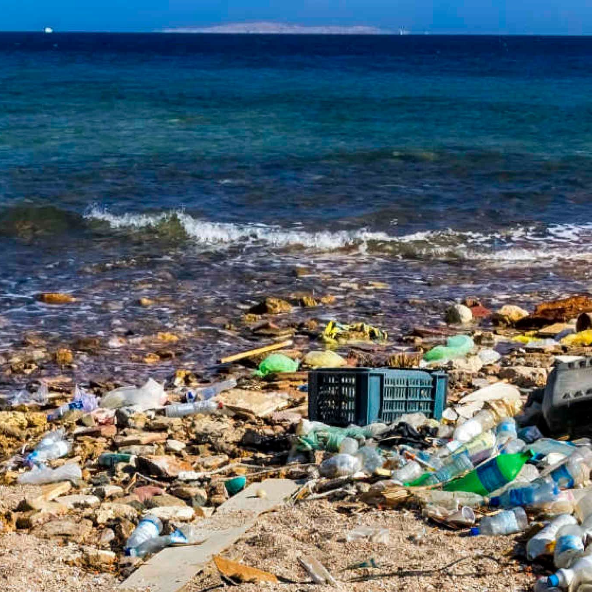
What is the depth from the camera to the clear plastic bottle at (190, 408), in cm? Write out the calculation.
Edge pixels: (163, 412), (219, 404)
True size across the view ≈ 33.5 cm
Apparent size = √((219 - 163)² + (412 - 404)²) = 57 px
Focal length ≈ 1220 px
Depth = focal length · true size / apparent size = 1220 · 33.5 / 57 = 717.0 cm
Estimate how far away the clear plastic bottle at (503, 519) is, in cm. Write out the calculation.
Edge pixels: (471, 530), (528, 519)
True size across the view ≈ 23.1 cm
Apparent size = √((528 - 471)² + (530 - 519)²) = 58 px
Depth = focal length · true size / apparent size = 1220 · 23.1 / 58 = 485.9 cm
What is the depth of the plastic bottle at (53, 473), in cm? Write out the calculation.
Edge pixels: (17, 477), (81, 471)
True size across the view ≈ 32.6 cm
Apparent size = √((81 - 17)² + (477 - 471)²) = 64 px
Depth = focal length · true size / apparent size = 1220 · 32.6 / 64 = 621.4 cm
